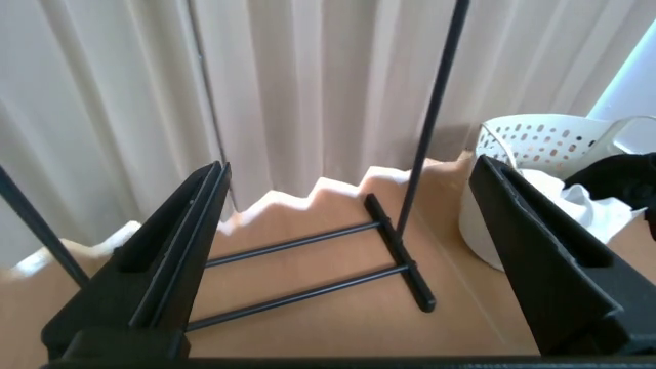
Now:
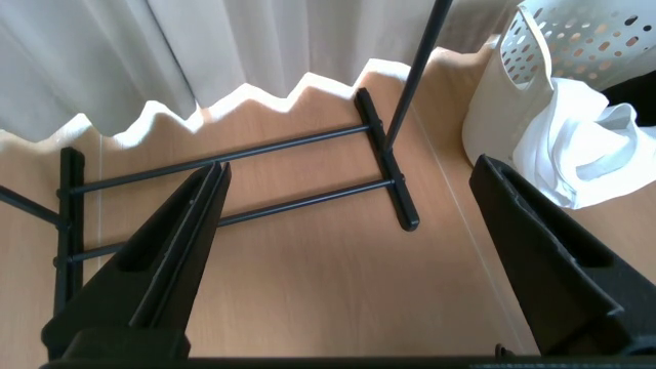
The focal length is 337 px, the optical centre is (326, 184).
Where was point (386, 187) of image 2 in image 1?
[401, 273]
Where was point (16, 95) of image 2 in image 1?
[91, 202]
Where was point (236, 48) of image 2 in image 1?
[269, 164]
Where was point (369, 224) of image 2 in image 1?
[390, 307]
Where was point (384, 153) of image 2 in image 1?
[396, 244]
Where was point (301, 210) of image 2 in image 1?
[327, 297]
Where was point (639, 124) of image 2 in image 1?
[592, 199]
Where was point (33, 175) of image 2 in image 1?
hidden
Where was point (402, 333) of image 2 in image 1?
out of view
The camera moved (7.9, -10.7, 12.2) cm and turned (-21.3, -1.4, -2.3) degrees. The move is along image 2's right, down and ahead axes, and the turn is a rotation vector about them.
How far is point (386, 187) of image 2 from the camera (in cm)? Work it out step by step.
Same point in image 1: (401, 273)
Lens distortion: small
Without the rotation = (401, 273) rotated by (21.3, 1.4, 2.3) degrees = (406, 149)
Disparity in y = 149 - 187 = -38 px
Pixels from centre = 149 - 184 = -35 px
Depth = (focal length * move down - pixels from centre * move ahead) / disparity = (337 * (-10.7) - (-35) * 12.2) / (-38) = (-3605.9 - (-427)) / (-38) = -3178.9 / (-38) = 83.7 cm
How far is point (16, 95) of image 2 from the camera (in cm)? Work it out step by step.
Same point in image 1: (91, 202)
Lens distortion: small
Without the rotation = (91, 202) rotated by (21.3, 1.4, 2.3) degrees = (92, 64)
Disparity in x = 92 - 16 = 76 px
Pixels from centre = 92 - 326 = -234 px
Depth = (focal length * move right - pixels from centre * move ahead) / disparity = (337 * 7.9 - (-234) * 12.2) / 76 = (2662.3 - (-2854.8)) / 76 = 5517.1 / 76 = 72.6 cm
